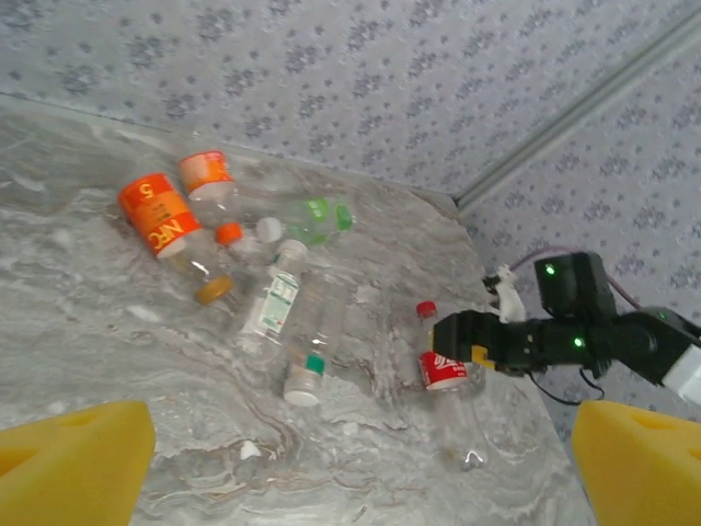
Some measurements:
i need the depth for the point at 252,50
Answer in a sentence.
That's 0.534m.
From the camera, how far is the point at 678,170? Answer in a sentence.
It's 0.703m away.
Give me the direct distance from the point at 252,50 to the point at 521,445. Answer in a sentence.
My estimate is 0.711m.
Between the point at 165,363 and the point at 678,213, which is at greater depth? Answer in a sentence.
I'd go with the point at 678,213.
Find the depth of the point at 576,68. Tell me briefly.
Around 0.738m.
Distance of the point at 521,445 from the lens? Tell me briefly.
0.699m from the camera.
